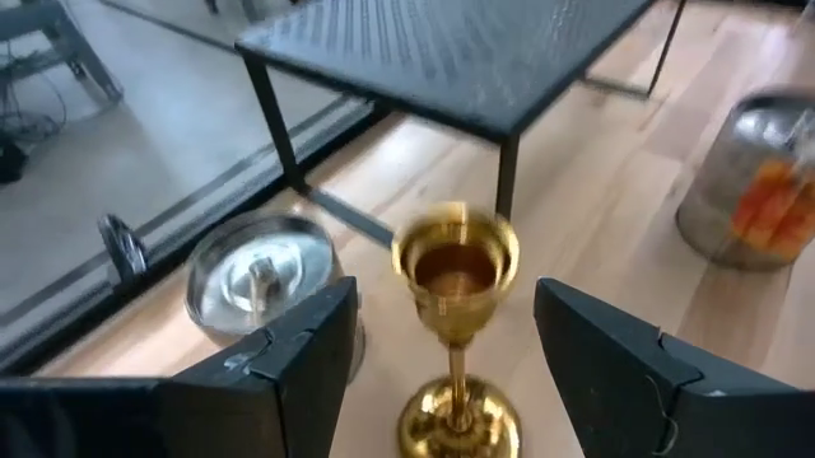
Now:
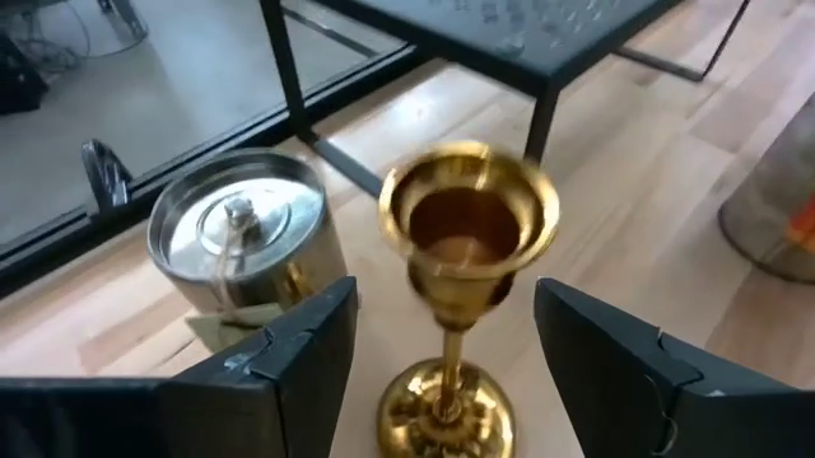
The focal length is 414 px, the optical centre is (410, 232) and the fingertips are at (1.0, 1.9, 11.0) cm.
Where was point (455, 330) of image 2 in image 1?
[457, 348]
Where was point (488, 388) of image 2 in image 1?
[494, 398]
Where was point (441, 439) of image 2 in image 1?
[457, 447]
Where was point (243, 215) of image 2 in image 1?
[266, 272]
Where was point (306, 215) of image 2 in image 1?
[318, 264]
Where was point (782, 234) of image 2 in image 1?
[727, 231]
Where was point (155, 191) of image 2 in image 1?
[168, 254]
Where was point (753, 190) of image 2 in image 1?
[698, 194]
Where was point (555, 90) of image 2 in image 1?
[517, 137]
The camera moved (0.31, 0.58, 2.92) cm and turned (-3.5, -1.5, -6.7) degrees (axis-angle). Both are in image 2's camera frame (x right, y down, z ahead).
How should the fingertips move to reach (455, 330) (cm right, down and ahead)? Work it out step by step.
Match in image 1: (457, 348)
Lens distortion: small
Corrected for the turn = (457, 348) rotated by (3.5, 1.5, 6.7) degrees = (455, 327)
Disparity in y = 327 - 330 = -3 px, too small to triangulate
Estimated depth ≈ 9.6 cm
Right of the camera = (x - centre x) · depth / focal length = (455 - 410) · 9.6 / 414 = 1.0 cm
Down from the camera = (y - centre y) · depth / focal length = (330 - 232) · 9.6 / 414 = 2.3 cm
Offset = (right, down, depth) - fingertips = (1.0, 2.3, 9.6) - (1.0, 1.9, 11.0) = (0.0, 0.4, -1.4) cm
Between the fingers? yes
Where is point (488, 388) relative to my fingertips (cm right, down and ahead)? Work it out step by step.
Match in image 1: (494, 398)
Lens distortion: small
Corrected for the turn = (494, 398) rotated by (3.5, 1.5, 6.7) degrees = (485, 379)
Disparity in y = 379 - 388 = -9 px, too small to triangulate
Estimated depth ≈ 19.0 cm
Right of the camera = (x - centre x) · depth / focal length = (488 - 410) · 19.0 / 414 = 3.6 cm
Down from the camera = (y - centre y) · depth / focal length = (388 - 232) · 19.0 / 414 = 7.2 cm
Offset = (right, down, depth) - fingertips = (3.6, 7.2, 19.0) - (1.0, 1.9, 11.0) = (2.6, 5.3, 8.0) cm
Between the fingers? no
